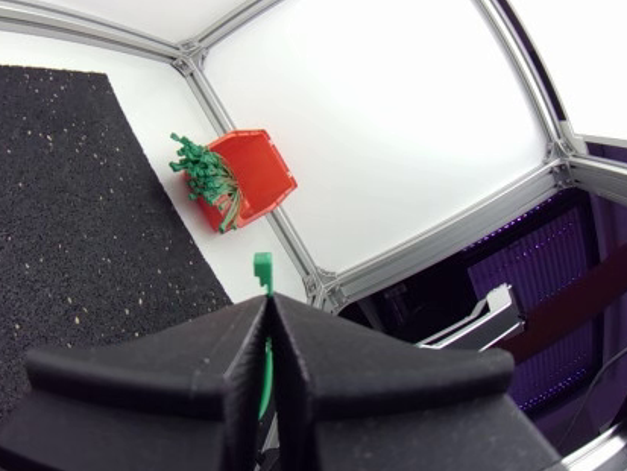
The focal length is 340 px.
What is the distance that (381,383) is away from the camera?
0.133ft

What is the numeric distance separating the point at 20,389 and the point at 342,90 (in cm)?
80.8

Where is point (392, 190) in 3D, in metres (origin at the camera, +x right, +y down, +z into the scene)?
(0.195, -0.107, 0.827)

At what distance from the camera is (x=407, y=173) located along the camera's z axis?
31.86 inches

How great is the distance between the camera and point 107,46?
47.4 centimetres

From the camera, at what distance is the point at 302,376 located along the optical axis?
0.144 ft

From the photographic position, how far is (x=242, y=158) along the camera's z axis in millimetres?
707

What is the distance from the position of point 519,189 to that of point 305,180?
0.55 metres

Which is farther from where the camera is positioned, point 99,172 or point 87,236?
point 99,172

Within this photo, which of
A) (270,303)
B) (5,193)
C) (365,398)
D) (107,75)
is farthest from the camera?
(107,75)

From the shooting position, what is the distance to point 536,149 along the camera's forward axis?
0.75m

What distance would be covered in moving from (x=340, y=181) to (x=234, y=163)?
26.6 cm

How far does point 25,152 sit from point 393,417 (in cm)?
38.3

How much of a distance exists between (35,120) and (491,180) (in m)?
0.92

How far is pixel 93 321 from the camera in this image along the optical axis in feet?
0.89

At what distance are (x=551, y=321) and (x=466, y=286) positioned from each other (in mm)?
899

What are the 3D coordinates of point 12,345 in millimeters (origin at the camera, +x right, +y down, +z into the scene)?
(-226, 93, 180)

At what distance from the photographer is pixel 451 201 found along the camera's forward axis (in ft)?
2.68

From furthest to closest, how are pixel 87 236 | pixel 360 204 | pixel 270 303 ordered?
pixel 360 204 > pixel 87 236 > pixel 270 303

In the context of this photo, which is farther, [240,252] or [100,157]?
[240,252]

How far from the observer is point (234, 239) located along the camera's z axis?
64.6 cm

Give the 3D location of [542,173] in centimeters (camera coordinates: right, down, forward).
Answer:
(58.9, -13.9, 72.6)

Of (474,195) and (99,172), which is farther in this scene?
(474,195)
